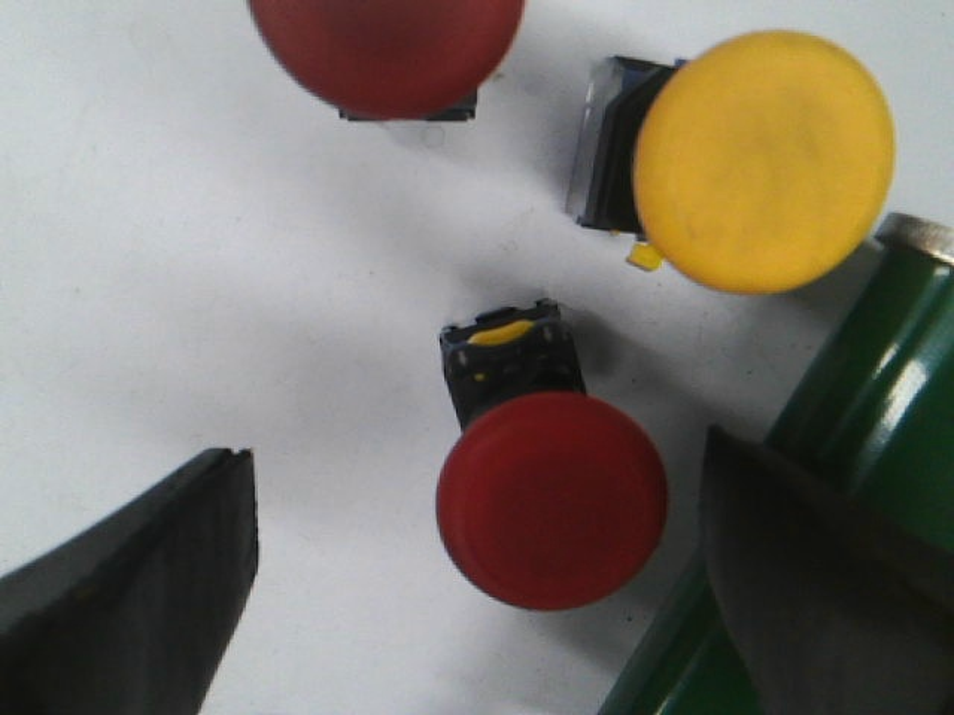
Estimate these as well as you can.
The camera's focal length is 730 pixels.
Quick check: width of the yellow button at (763, 167)? Report lengths in millimeters. Just the number.
38
Does the red button at (552, 490) surpass 88 millimeters in width?
No.
